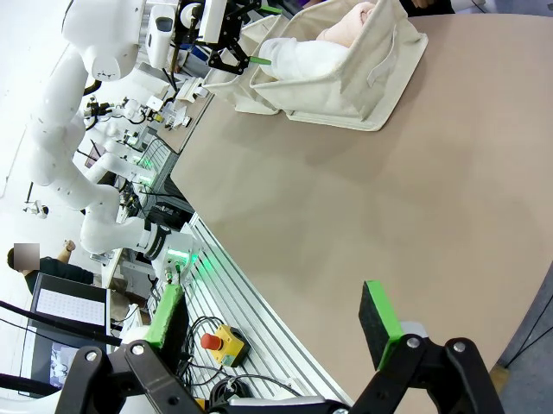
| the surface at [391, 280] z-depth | 351 millimeters |
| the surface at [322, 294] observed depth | 419 millimeters |
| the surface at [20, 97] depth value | 2923 millimeters |
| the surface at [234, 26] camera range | 419 millimeters |
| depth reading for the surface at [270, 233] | 562 millimeters |
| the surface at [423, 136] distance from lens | 389 millimeters |
